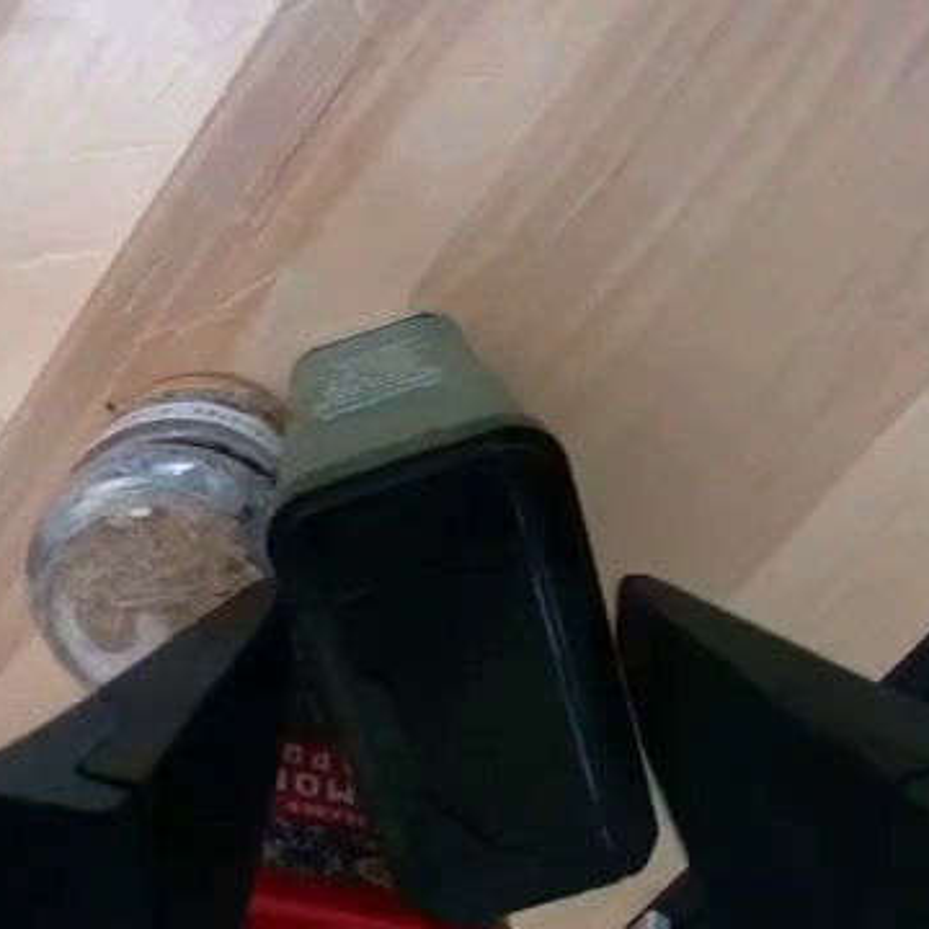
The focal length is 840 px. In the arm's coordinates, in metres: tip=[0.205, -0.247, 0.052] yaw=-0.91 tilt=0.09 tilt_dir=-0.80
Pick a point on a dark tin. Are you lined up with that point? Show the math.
Dark tin: pixel (450, 649)
Where the gripper would land: (443, 618)
Error right in the image ≈ -0.003 m
Error up in the image ≈ 0.009 m, ignoring height (the point only appears below the landing spot because of the viewpoint)
Image right, in the arm's axes = (cos(yaw), sin(yaw)) = (cos(-0.91), sin(-0.91)) = (0.614, -0.790)
Image up, in the arm's axes = (-sin(yaw), cos(yaw)) = (0.790, 0.614)
Move = error right * image right + error up * image up = -0.003 * (0.614, -0.790) + 0.009 * (0.790, 0.614) = (0.005, 0.008) m
New position = tip + move = (0.205, -0.247) + (0.005, 0.008) = (0.210, -0.239) m
Distance to move = sqrt(0.005^2 + 0.008^2) = 0.009 m
Lined up (within 0.02 m)? 0.009 < 0.02, so yes
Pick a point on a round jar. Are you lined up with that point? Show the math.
Round jar: pixel (140, 545)
Where the gripper would land: (443, 618)
Error right in the image ≈ -0.039 m
Error up in the image ≈ 0.009 m
Image right, in the arm's axes = (cos(yaw), sin(yaw)) = (cos(-0.91), sin(-0.91)) = (0.614, -0.790)
Image up, in the arm's axes = (-sin(yaw), cos(yaw)) = (0.790, 0.614)
Move = error right * image right + error up * image up = -0.039 * (0.614, -0.790) + 0.009 * (0.790, 0.614) = (-0.017, 0.036) m
New position = tip + move = (0.205, -0.247) + (-0.017, 0.036) = (0.188, -0.211) m
Distance to move = sqrt((-0.017)^2 + 0.036^2) = 0.040 m
Lined up (within 0.02 m)? 0.040 >= 0.02, so no
